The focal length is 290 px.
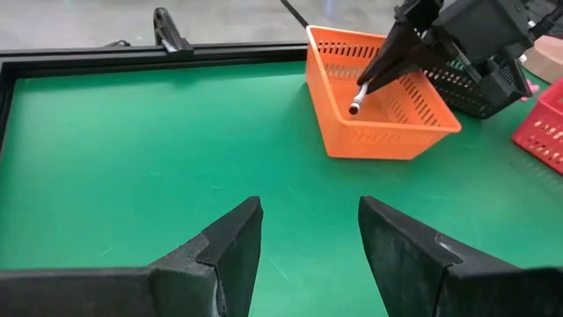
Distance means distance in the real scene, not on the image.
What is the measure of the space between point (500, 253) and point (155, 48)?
1.255 ft

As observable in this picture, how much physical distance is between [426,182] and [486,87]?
0.341ft

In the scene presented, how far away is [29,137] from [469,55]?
1.166ft

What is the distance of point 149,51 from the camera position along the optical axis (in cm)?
30.5

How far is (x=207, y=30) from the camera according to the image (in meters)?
1.762

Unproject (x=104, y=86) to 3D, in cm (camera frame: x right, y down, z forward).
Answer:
(-17.3, -7.1, 27.3)

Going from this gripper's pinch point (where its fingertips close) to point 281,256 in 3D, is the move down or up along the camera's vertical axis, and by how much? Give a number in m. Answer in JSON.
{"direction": "down", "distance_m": 0.048}

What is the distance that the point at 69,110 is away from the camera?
0.807 feet

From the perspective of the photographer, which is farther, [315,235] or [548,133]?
[548,133]

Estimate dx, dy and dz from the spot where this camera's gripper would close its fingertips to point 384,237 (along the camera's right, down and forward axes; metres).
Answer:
(0.019, 0.003, -0.027)

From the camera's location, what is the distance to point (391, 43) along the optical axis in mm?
274

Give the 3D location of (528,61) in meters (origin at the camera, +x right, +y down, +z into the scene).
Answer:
(0.407, -0.166, 0.470)

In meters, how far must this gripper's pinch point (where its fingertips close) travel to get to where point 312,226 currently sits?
0.116

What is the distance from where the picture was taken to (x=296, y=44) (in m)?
0.371

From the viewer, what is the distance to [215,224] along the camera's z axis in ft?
0.265

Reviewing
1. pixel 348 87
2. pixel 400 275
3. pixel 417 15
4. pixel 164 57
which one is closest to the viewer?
pixel 400 275

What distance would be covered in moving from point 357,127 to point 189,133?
14.6 cm

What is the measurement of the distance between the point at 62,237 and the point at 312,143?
0.674 ft

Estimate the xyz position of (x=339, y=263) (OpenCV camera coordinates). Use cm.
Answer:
(4.0, 7.4, 20.5)

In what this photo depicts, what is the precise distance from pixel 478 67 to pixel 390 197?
0.156 m

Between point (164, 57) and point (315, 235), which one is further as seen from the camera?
point (164, 57)

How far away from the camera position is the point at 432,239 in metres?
0.070

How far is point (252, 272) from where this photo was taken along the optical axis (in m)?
0.089

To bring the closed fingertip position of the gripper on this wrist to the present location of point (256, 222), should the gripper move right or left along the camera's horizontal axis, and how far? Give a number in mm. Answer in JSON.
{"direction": "left", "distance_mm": 19}

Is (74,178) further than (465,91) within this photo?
No

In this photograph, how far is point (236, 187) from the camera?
22.9cm

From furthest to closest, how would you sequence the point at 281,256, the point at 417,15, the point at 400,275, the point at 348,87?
the point at 348,87
the point at 417,15
the point at 281,256
the point at 400,275
